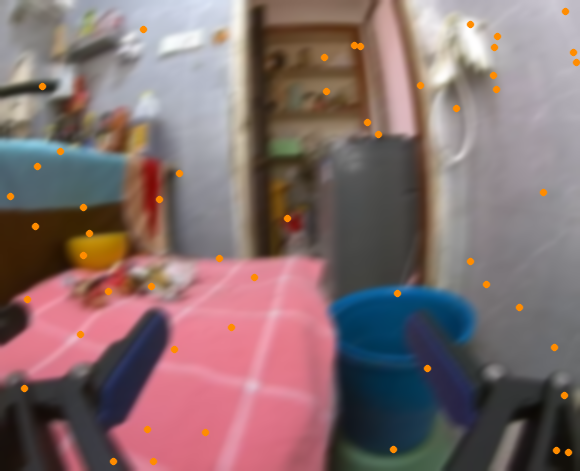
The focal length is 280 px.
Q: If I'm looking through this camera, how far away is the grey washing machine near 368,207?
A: About 4.3 feet.
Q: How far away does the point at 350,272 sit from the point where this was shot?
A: About 4.5 feet.
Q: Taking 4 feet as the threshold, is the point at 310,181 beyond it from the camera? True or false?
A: True.
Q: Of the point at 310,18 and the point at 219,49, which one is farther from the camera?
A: The point at 310,18.
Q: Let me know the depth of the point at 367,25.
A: About 5.9 feet.
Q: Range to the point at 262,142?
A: About 5.7 feet.
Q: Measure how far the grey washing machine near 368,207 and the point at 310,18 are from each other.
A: About 6.1 feet.
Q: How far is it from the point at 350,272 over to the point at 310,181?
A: About 2.6 feet.
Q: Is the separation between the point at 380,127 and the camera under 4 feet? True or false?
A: False.
